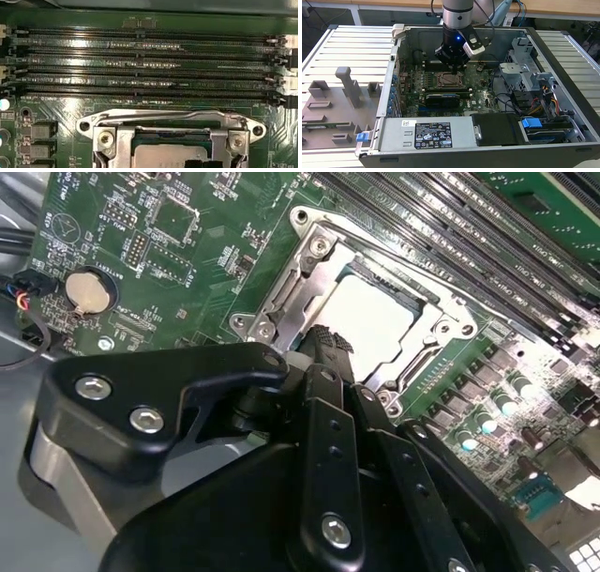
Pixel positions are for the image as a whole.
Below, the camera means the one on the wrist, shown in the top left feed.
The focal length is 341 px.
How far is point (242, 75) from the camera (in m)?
0.184
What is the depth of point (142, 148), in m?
0.177
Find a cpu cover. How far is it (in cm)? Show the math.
Location: (166, 124)
Edges: (92, 160), (249, 150)
Size in the image = √((249 − 92)² + (160 − 150)²) = 157 px
True size ≈ 8.4 cm
Distance = focal length × true size / size in the image = 341 × 8.4 / 157 = 18.2 cm
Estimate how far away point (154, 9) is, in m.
0.181
